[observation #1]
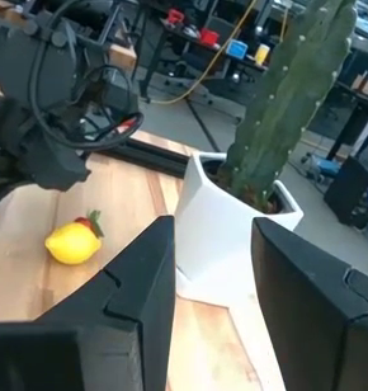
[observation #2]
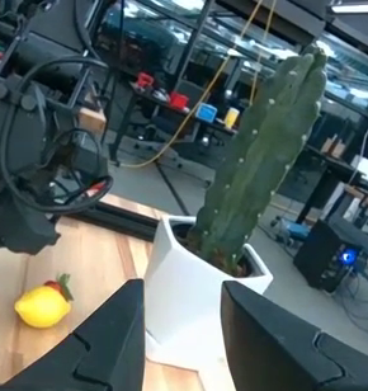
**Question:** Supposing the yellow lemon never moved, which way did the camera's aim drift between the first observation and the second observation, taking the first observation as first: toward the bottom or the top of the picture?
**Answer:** the top

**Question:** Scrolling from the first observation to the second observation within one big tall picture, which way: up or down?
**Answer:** up

